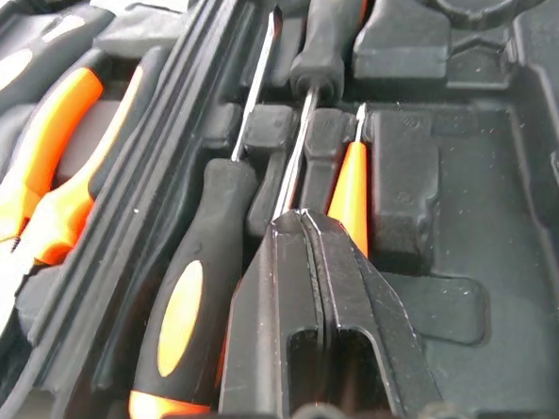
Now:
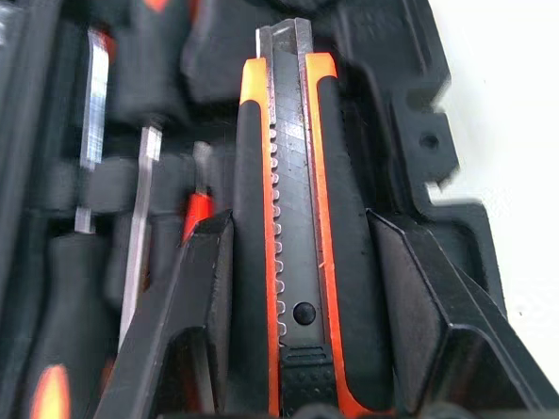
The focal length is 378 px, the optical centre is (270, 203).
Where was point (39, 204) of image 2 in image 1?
[203, 133]
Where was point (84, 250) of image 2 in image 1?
[236, 176]
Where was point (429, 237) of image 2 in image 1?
on the gripper
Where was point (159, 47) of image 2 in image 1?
[333, 27]
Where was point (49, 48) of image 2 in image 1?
[232, 15]
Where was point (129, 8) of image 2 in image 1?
[301, 1]
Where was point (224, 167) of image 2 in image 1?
[386, 126]
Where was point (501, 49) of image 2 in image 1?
out of view
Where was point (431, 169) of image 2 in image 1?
out of view
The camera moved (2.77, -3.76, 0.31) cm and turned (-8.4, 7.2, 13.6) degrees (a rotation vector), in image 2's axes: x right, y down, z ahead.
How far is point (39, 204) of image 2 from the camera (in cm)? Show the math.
Same point in image 1: (203, 133)
Lens distortion: small
Without the rotation = (203, 133) rotated by (8.4, -7.2, -13.6) degrees = (127, 96)
Shift in y = 96 − 204 = -108 px
Pixels from centre = 96 − 203 = -107 px
Depth = (focal length × move down − pixels from centre × move ahead) ÷ shift = (378 × (-3.76) − (-107) × 0.31) ÷ (-108) = (-1421.28 − (-33.17)) ÷ (-108) = -1388.11 ÷ (-108) = 12.9 cm
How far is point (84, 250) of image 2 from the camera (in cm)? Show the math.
Same point in image 1: (236, 176)
Lens distortion: small
Without the rotation = (236, 176) rotated by (8.4, -7.2, -13.6) degrees = (174, 134)
Shift in y = 134 − 250 = -116 px
Pixels from centre = 134 − 203 = -69 px
Depth = (focal length × move down − pixels from centre × move ahead) ÷ shift = (378 × (-3.76) − (-69) × 0.31) ÷ (-116) = (-1421.28 − (-21.39)) ÷ (-116) = -1399.89 ÷ (-116) = 12.1 cm
